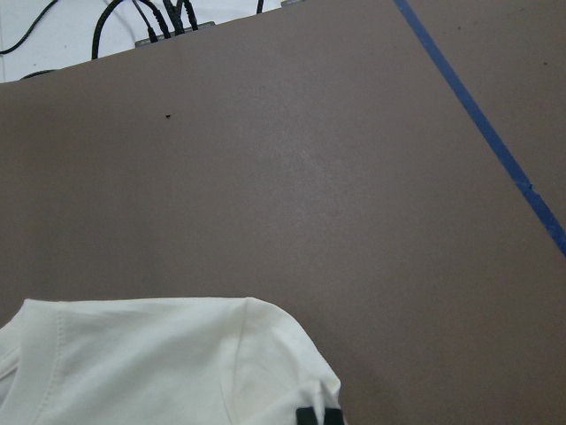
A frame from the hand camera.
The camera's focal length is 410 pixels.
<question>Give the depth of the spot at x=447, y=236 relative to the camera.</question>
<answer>262 mm</answer>
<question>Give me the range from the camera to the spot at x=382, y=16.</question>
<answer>347 mm</answer>
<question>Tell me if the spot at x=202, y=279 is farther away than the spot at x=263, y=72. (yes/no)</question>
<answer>No</answer>
